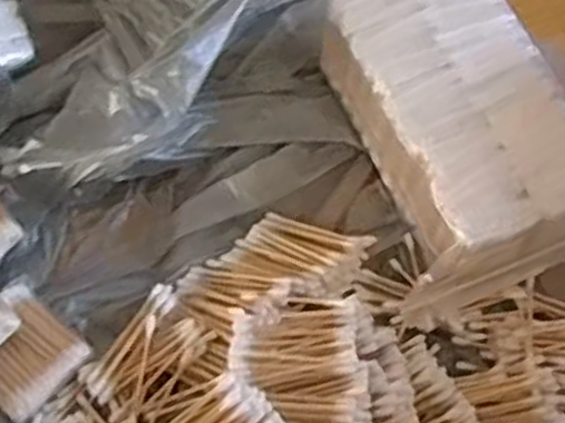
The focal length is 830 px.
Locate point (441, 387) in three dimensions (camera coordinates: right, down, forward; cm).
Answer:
(9.5, 10.5, 49.2)

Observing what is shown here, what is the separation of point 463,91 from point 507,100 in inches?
1.16

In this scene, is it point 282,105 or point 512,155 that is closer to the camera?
point 512,155

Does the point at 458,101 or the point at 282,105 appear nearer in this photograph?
the point at 458,101

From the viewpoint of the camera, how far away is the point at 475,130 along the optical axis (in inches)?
20.36

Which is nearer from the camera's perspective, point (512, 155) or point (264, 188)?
point (512, 155)

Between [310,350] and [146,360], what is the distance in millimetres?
104

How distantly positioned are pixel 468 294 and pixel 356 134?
144 mm

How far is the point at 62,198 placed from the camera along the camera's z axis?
0.60 m

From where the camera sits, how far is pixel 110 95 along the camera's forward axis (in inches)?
21.50

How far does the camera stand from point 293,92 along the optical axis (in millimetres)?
604

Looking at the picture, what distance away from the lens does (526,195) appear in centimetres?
50.0

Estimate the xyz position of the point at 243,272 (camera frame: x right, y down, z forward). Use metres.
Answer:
(-0.025, 0.039, 0.539)

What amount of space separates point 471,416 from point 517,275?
0.330 feet

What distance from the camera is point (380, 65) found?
53.8 cm

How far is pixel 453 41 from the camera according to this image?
0.54m

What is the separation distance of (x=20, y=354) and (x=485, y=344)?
11.37 inches

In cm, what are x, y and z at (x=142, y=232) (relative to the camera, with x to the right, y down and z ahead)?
(-9.6, 1.4, 58.1)

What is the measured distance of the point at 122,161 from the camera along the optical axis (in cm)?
55.7

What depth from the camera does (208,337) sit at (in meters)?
0.51

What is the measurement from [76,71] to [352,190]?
20.4 cm
